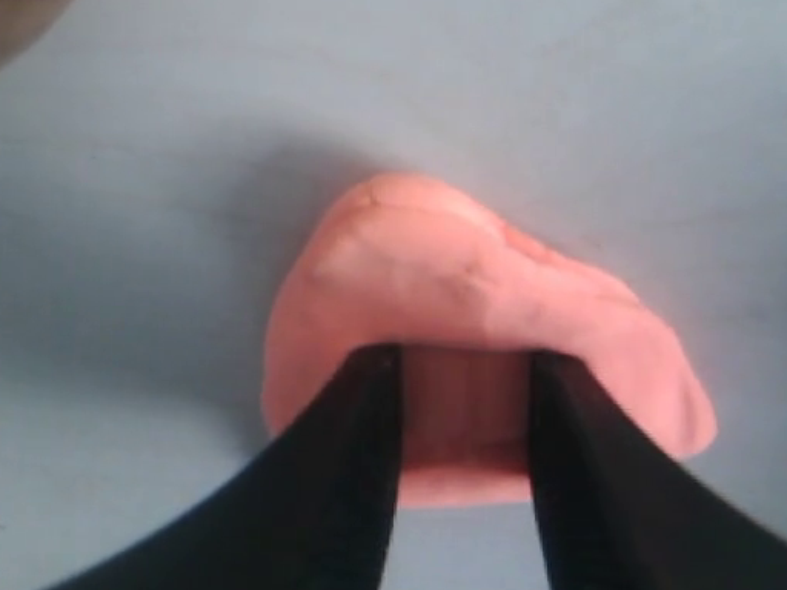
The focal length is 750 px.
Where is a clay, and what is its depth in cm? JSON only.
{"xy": [409, 263], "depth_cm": 10.4}
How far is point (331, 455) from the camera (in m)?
0.08
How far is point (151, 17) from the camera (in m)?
0.11
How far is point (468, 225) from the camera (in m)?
0.10
